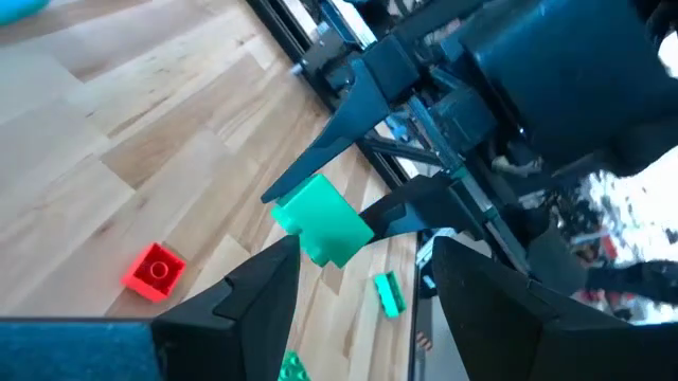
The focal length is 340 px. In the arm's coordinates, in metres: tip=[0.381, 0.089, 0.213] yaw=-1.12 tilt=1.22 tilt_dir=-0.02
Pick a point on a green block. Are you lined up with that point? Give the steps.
Green block: pixel (314, 213)
Spot straight below the gripper: (91, 354)
Gap right in the image: about 0.014 m
Gap up in the image: about 0.040 m
Image right, in the arm's axes = (cos(yaw), sin(yaw)) = (cos(-1.12), sin(-1.12)) = (0.436, -0.900)
Image up, in the arm's axes = (-sin(yaw), cos(yaw)) = (0.900, 0.436)
Move = gap right * image right + gap up * image up = 0.014 * (0.436, -0.900) + 0.040 * (0.900, 0.436) = (0.042, 0.005) m
Goal = tip + move = (0.381, 0.089) + (0.042, 0.005) = (0.423, 0.094) m
Length of the move = sqrt(0.042^2 + 0.005^2) = 0.042 m
Lined up (within 0.02 m)? 0.042 >= 0.02, so no
